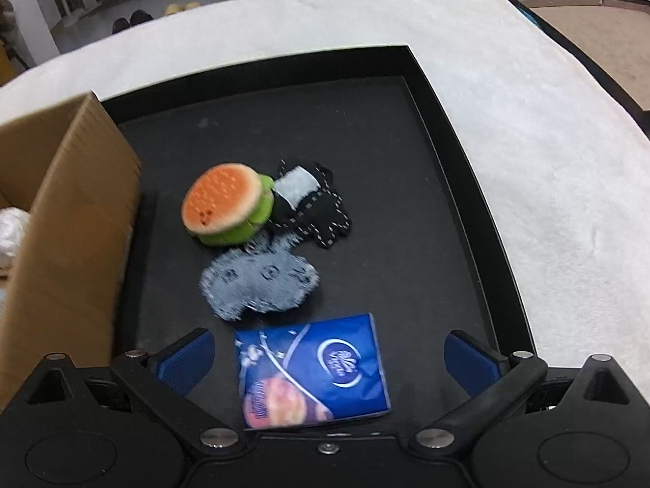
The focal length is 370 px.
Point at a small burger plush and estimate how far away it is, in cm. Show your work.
Position in the image: (226, 206)
Edges: (208, 245), (247, 166)
Apparent size = sqrt((247 - 208)**2 + (245 - 166)**2) = 88 px
True size ~ 5.3 cm
Distance from the camera = focal length * true size / apparent size = 370 * 5.3 / 88 = 22.3 cm
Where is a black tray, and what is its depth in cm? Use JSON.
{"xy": [423, 259], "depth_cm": 21.7}
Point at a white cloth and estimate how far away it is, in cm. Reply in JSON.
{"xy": [606, 242], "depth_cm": 21.0}
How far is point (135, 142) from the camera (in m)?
0.293
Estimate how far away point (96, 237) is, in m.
0.178
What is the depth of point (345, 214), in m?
0.230
